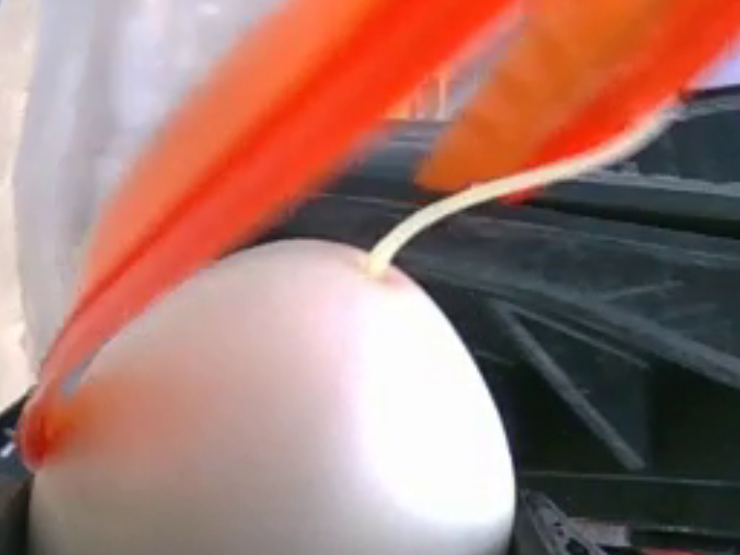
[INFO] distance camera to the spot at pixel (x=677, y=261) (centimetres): 14.0
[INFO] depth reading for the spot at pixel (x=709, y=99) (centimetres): 14.7
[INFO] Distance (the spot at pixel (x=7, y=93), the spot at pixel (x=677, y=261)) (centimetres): 23.7
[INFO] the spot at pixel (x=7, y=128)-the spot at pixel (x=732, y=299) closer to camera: spot at pixel (x=732, y=299)
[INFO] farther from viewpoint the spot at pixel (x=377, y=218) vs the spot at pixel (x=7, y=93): spot at pixel (x=7, y=93)
